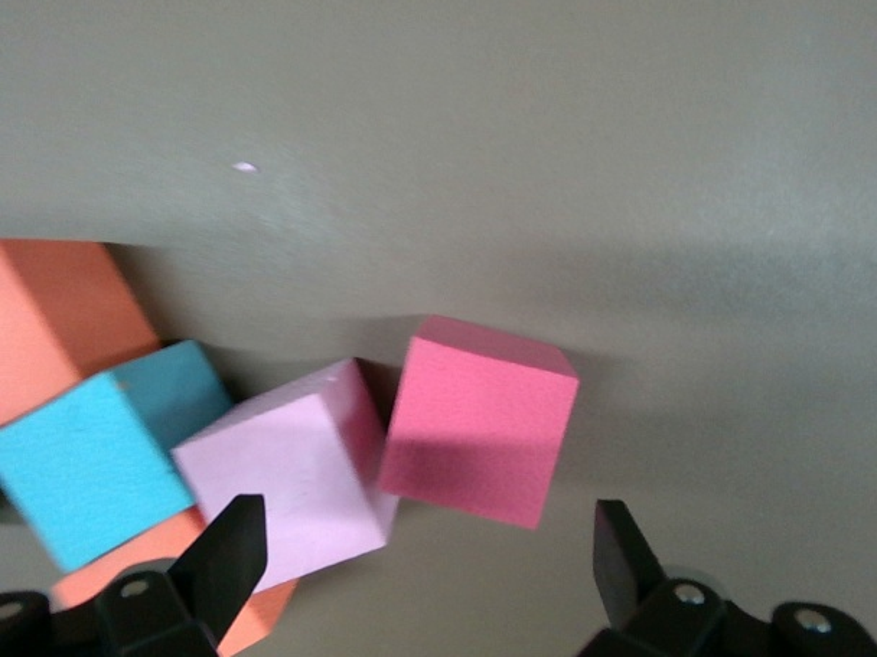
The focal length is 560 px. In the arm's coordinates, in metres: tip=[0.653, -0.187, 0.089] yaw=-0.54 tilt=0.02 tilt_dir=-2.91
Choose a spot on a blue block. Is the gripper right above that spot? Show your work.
Blue block: at (95, 456)
Going straight down, the gripper lands at: (439, 478)
Gap right in the image ≈ -0.126 m
Gap up in the image ≈ 0.010 m
Image right, in the arm's axes = (cos(yaw), sin(yaw)) = (cos(-0.54), sin(-0.54)) = (0.858, -0.514)
Image up, in the arm's axes = (-sin(yaw), cos(yaw)) = (0.514, 0.858)
Move = gap right × image right + gap up × image up = -0.126 × (0.858, -0.514) + 0.010 × (0.514, 0.858) = (-0.103, 0.073) m
Target = tip + move = (0.653, -0.187) + (-0.103, 0.073) = (0.550, -0.114) m
Length of the move = √((-0.103)² + 0.073²) = 0.126 m
Lined up (within 0.02 m)? 0.126 ≥ 0.02, so no
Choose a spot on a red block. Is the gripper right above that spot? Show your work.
Red block: at (483, 419)
Going straight down, the gripper lands at: (439, 478)
Gap right in the image ≈ 0.016 m
Gap up in the image ≈ 0.021 m
Image right, in the arm's axes = (cos(yaw), sin(yaw)) = (cos(-0.54), sin(-0.54)) = (0.858, -0.514)
Image up, in the arm's axes = (-sin(yaw), cos(yaw)) = (0.514, 0.858)
Move = gap right × image right + gap up × image up = 0.016 × (0.858, -0.514) + 0.021 × (0.514, 0.858) = (0.025, 0.010) m
Target = tip + move = (0.653, -0.187) + (0.025, 0.010) = (0.678, -0.177) m
Length of the move = √(0.025² + 0.010²) = 0.027 m
Lined up (within 0.02 m)? 0.027 ≥ 0.02, so no
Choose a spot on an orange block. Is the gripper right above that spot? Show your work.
Orange block: at (58, 319)
Going straight down, the gripper lands at: (439, 478)
Gap right in the image ≈ -0.143 m
Gap up in the image ≈ 0.060 m
Image right, in the arm's axes = (cos(yaw), sin(yaw)) = (cos(-0.54), sin(-0.54)) = (0.858, -0.514)
Image up, in the arm's axes = (-sin(yaw), cos(yaw)) = (0.514, 0.858)
Move = gap right × image right + gap up × image up = -0.143 × (0.858, -0.514) + 0.060 × (0.514, 0.858) = (-0.092, 0.125) m
Target = tip + move = (0.653, -0.187) + (-0.092, 0.125) = (0.561, -0.062) m
Length of the move = √((-0.092)² + 0.125²) = 0.155 m
Lined up (within 0.02 m)? 0.155 ≥ 0.02, so no
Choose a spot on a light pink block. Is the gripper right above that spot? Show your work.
Light pink block: at (289, 470)
Going straight down, the gripper lands at: (439, 478)
Gap right in the image ≈ -0.055 m
Gap up in the image ≈ 0.003 m
Image right, in the arm's axes = (cos(yaw), sin(yaw)) = (cos(-0.54), sin(-0.54)) = (0.858, -0.514)
Image up, in the arm's axes = (-sin(yaw), cos(yaw)) = (0.514, 0.858)
Move = gap right × image right + gap up × image up = -0.055 × (0.858, -0.514) + 0.003 × (0.514, 0.858) = (-0.046, 0.031) m
Target = tip + move = (0.653, -0.187) + (-0.046, 0.031) = (0.607, -0.156) m
Length of the move = √((-0.046)² + 0.031²) = 0.055 m
Lined up (within 0.02 m)? 0.055 ≥ 0.02, so no
